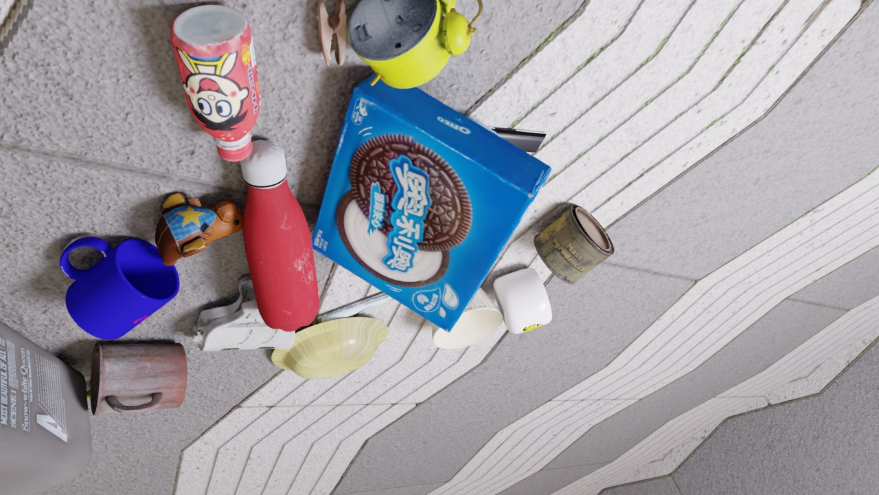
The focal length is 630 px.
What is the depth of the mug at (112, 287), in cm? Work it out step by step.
Edges: (67, 290), (179, 289)
True size across the line of sight ≈ 12.1 cm
Size in the image = √((179 − 67)² + (290 − 289)²) = 112 px
Depth = focal length × true size / size in the image = 630 × 12.1 / 112 = 68.1 cm
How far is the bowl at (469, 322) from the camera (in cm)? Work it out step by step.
Edges: (438, 347), (494, 302)
True size across the line of sight ≈ 11.4 cm
Size in the image = √((494 − 438)² + (347 − 302)²) = 72 px
Depth = focal length × true size / size in the image = 630 × 11.4 / 72 = 99.8 cm
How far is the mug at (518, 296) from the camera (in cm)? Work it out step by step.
Edges: (514, 271), (533, 329)
True size across the line of sight ≈ 9.7 cm
Size in the image = √((533 − 514)² + (329 − 271)²) = 61 px
Depth = focal length × true size / size in the image = 630 × 9.7 / 61 = 100.2 cm
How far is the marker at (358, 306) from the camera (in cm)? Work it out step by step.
Edges: (315, 322), (388, 296)
True size across the line of sight ≈ 11.5 cm
Size in the image = √((388 − 315)² + (322 − 296)²) = 77 px
Depth = focal length × true size / size in the image = 630 × 11.5 / 77 = 94.1 cm
